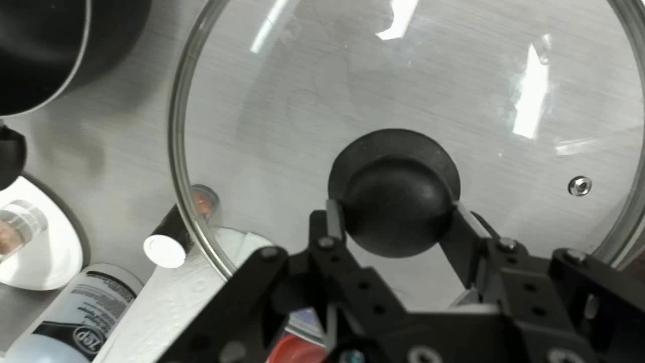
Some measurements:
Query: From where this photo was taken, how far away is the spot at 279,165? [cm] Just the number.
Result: 39.3
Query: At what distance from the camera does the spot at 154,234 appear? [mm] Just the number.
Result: 343
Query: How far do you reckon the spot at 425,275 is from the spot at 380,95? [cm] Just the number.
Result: 23.3
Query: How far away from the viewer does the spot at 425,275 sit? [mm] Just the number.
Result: 448
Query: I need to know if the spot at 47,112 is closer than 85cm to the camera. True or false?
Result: True
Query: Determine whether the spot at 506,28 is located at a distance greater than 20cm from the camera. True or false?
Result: True
